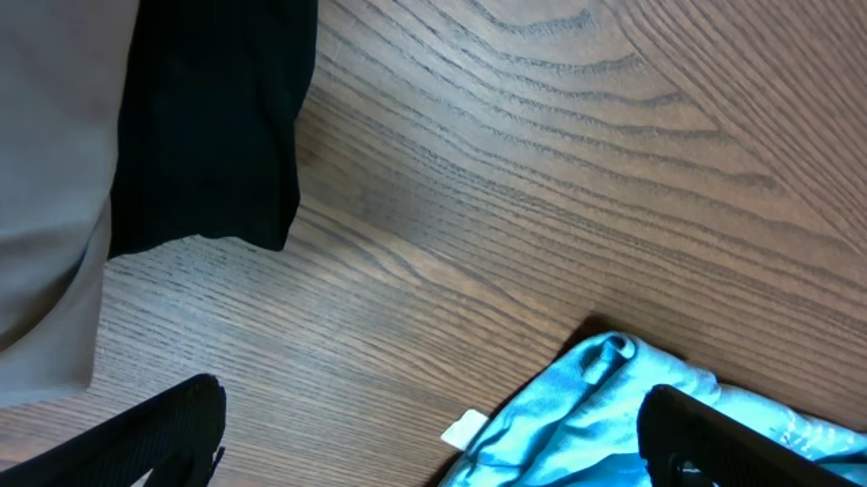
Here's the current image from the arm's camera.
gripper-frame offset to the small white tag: Right: 1.4 centimeters / down: 14.1 centimeters / forward: 11.0 centimeters
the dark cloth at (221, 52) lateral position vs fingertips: Left: 4.9 centimeters
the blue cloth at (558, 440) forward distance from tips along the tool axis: 10.6 centimeters
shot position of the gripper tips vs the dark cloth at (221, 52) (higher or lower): Lower
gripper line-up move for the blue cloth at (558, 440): Right: 7.2 centimeters / down: 14.0 centimeters
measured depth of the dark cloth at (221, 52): 10.2 centimeters
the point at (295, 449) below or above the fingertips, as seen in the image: Below
